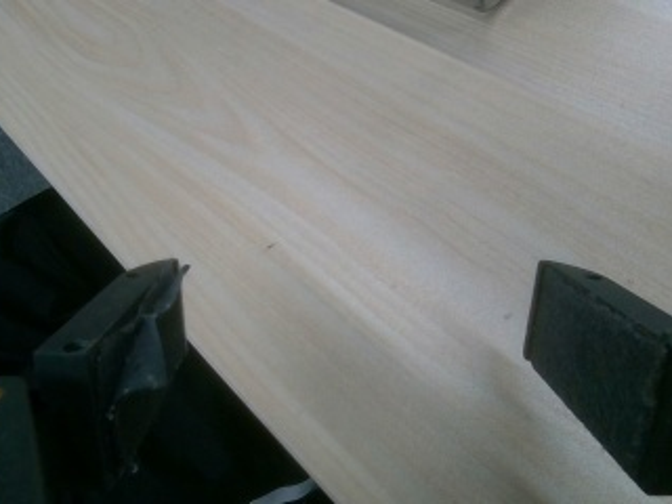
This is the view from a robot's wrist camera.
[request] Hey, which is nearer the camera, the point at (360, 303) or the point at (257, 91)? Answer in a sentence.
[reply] That would be the point at (360, 303).
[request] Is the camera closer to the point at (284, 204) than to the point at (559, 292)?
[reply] nope
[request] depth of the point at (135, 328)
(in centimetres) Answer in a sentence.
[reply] It's 7.2 cm away.
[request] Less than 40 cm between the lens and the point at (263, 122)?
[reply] yep
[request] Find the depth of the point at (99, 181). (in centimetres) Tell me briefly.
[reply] Estimated at 17.1 cm.
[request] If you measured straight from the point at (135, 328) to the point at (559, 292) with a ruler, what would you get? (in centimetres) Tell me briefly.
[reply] Straight line: 7.5 cm.
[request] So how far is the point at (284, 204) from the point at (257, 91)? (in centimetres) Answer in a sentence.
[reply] It's about 5.6 cm.
